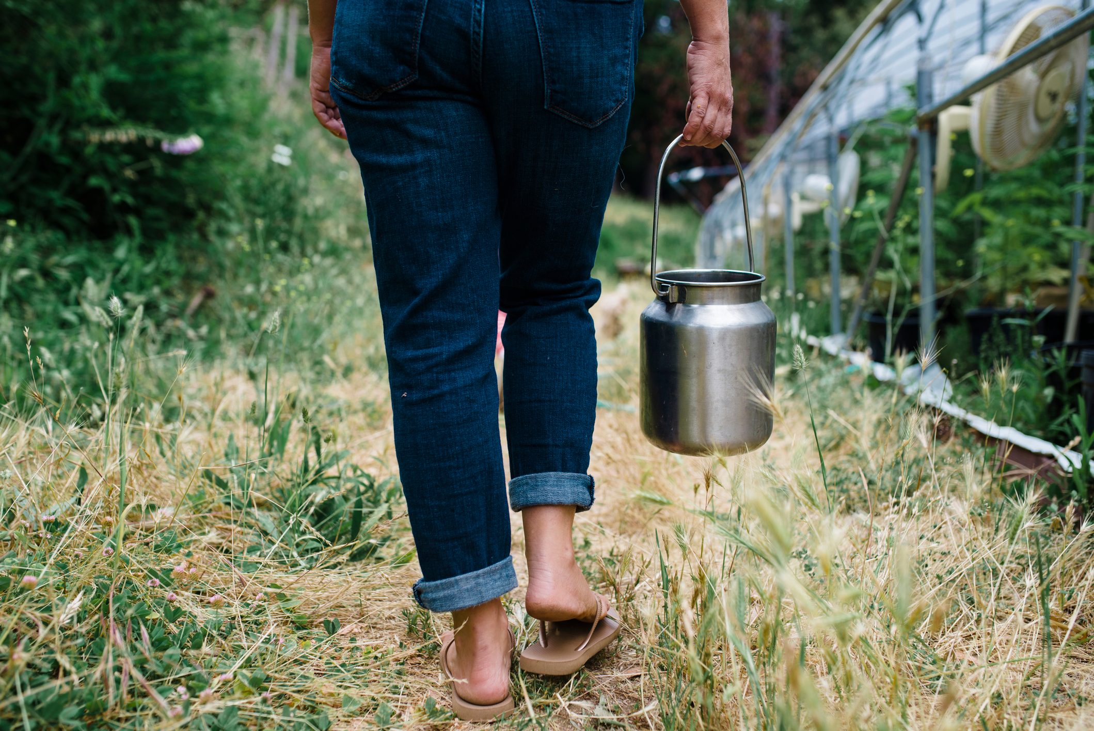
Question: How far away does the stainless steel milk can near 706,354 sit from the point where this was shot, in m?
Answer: Approximately 1.253m.

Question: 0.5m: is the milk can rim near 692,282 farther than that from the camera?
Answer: Yes.

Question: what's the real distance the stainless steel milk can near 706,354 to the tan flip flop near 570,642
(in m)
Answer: Approximately 0.380m.

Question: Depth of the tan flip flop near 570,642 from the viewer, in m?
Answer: Approximately 1.186m.

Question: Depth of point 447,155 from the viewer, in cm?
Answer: Approximately 108.7cm.

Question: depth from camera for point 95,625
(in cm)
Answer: Approximately 110.2cm.

